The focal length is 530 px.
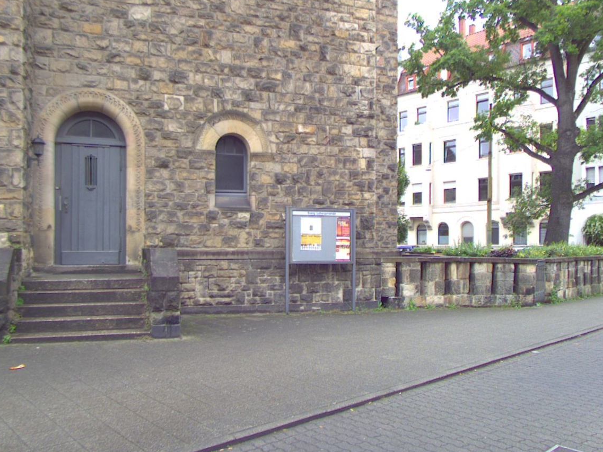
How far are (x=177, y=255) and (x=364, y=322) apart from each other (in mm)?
3388

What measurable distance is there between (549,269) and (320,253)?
6455mm

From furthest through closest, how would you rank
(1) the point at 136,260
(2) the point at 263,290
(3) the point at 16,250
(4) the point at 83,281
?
(2) the point at 263,290 > (1) the point at 136,260 > (4) the point at 83,281 > (3) the point at 16,250

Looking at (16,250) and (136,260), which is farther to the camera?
(136,260)

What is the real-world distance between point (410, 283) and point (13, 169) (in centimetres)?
775

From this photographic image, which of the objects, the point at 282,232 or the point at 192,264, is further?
the point at 282,232

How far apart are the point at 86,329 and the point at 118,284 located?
3.72 feet

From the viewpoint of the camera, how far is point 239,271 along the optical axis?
9974 mm

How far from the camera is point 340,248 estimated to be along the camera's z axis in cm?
1048

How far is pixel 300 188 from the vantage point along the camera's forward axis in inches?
414

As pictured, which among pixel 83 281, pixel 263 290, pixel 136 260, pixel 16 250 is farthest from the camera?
pixel 263 290

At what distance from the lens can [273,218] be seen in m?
10.3

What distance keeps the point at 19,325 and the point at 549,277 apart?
38.6 ft

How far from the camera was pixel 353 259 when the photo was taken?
1049cm

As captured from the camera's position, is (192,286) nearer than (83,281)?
No

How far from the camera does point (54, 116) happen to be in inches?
358

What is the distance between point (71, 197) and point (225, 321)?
3.61 metres

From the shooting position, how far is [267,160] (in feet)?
34.0

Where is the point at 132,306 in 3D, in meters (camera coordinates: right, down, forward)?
(-2.53, 1.16, 7.73)

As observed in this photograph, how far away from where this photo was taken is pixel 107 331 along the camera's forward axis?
722cm

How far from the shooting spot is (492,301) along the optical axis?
11.9 m

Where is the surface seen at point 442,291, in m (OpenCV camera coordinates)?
(3.03, 1.37, 11.47)

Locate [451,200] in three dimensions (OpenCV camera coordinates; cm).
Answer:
(1365, -226, 4894)
